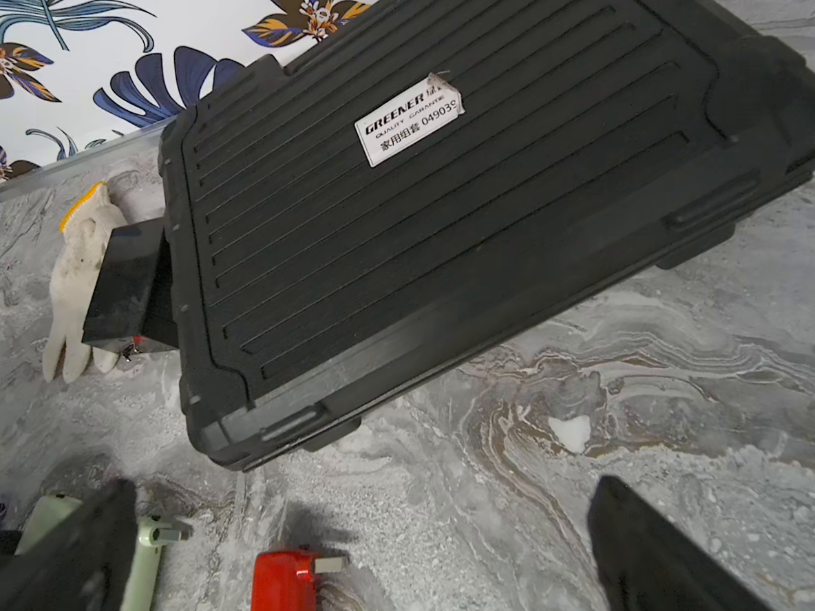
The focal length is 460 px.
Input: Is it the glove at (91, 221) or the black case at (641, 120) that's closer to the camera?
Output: The black case
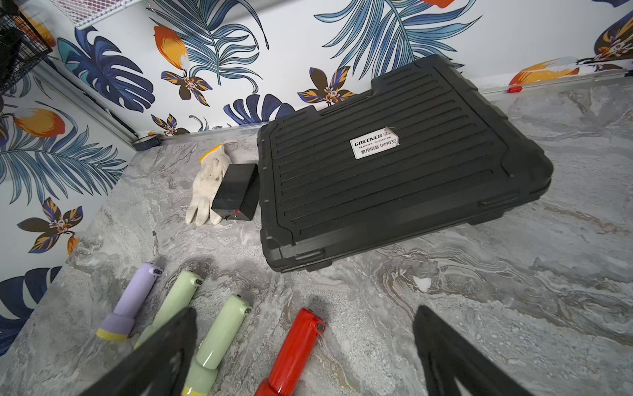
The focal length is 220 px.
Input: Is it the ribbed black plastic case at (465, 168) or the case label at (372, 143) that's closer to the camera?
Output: The ribbed black plastic case
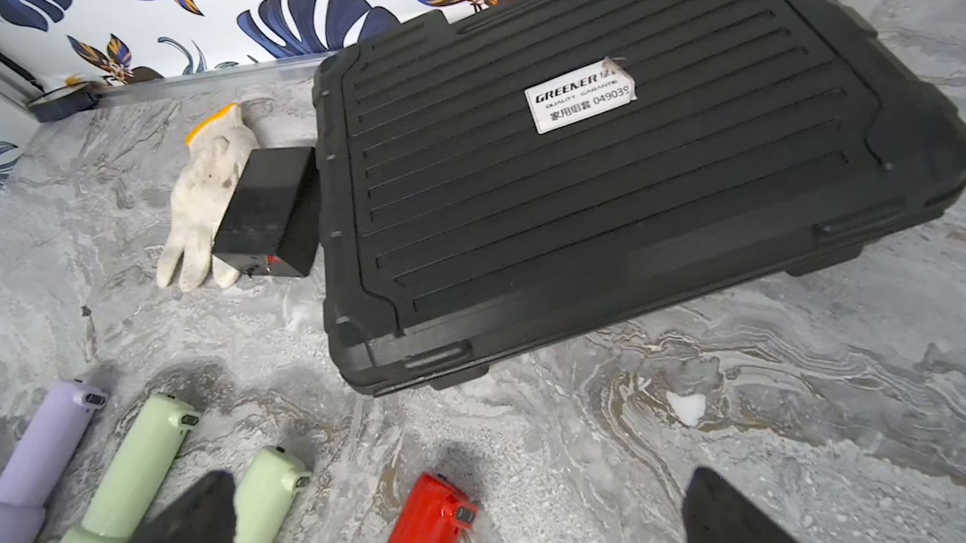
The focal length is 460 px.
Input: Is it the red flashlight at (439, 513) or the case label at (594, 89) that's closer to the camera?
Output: The red flashlight
